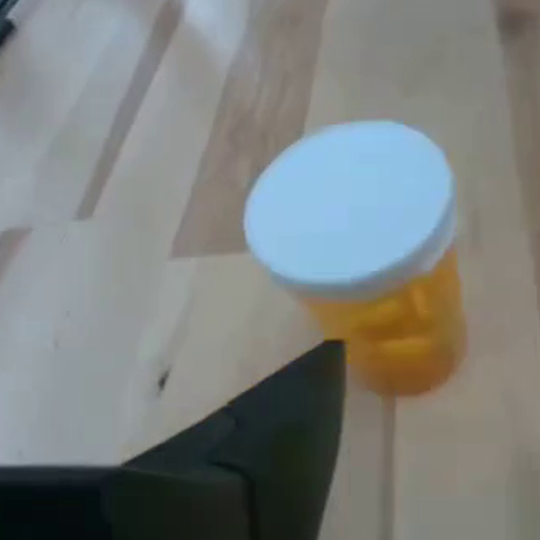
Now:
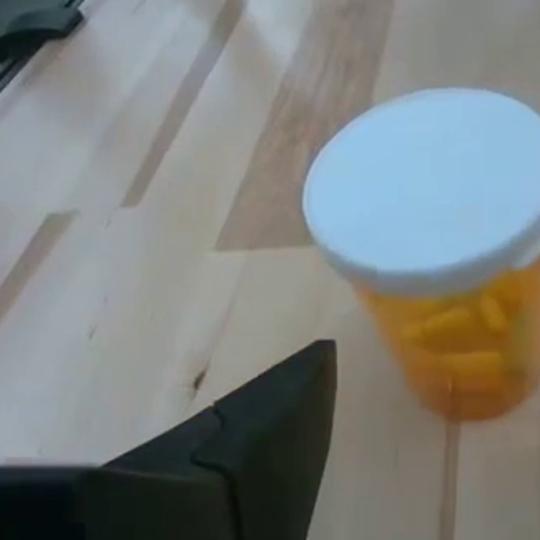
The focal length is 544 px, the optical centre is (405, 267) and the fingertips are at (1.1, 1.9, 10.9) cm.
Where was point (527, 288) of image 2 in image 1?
[436, 284]
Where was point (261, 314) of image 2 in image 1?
[217, 316]
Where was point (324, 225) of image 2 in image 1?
[263, 245]
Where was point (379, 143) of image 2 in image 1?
[306, 174]
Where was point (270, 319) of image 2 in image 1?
[225, 320]
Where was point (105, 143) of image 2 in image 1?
[52, 157]
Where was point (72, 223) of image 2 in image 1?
[27, 239]
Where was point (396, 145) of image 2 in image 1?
[320, 175]
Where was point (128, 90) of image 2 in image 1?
[71, 101]
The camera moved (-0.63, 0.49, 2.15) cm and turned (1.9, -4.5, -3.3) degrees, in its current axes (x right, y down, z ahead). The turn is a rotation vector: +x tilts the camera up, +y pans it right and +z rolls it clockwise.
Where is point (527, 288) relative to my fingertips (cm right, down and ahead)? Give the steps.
Match in image 1: (436, 284)
Lens distortion: small
With the camera's turn undone = (436, 284) rotated by (-1.9, 4.5, 3.3) degrees = (478, 305)
Parallax in x = 478 − 527 = -49 px
Pixels from centre = 478 − 405 = 73 px
Depth = (focal length × move right − pixels from centre × move ahead) / parallax = (544 × (-0.63) − 73 × 2.15) / (-49) = (-342.72 − 156.95) / (-49) = -499.67 / (-49) = 10.2 cm
Right of the camera = (x − centre x) × depth / focal length = (527 − 405) × 10.2 / 544 = 2.3 cm
Down from the camera = (y − centre y) × depth / focal length = (288 − 267) × 10.2 / 544 = 0.4 cm
Offset = (right, down, depth) − fingertips = (2.3, 0.4, 10.2) − (1.1, 1.9, 10.9) = (1.2, -1.5, -0.7) cm
Is that point where the fingertips would close? maybe
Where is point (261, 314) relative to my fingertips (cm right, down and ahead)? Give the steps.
Match in image 1: (217, 316)
Lens distortion: small
With the camera's turn undone = (217, 316) rotated by (-1.9, 4.5, 3.3) degrees = (260, 323)
Parallax in y = 323 − 314 = 9 px, too small to triangulate
Estimated depth ≈ 16.7 cm
Right of the camera = (x − centre x) × depth / focal length = (261 − 405) × 16.7 / 544 = -4.4 cm
Down from the camera = (y − centre y) × depth / focal length = (314 − 267) × 16.7 / 544 = 1.4 cm
Offset = (right, down, depth) − fingertips = (-4.4, 1.4, 16.7) − (1.1, 1.9, 10.9) = (-5.5, -0.5, 5.8) cm
Is that point where the fingertips would close? no
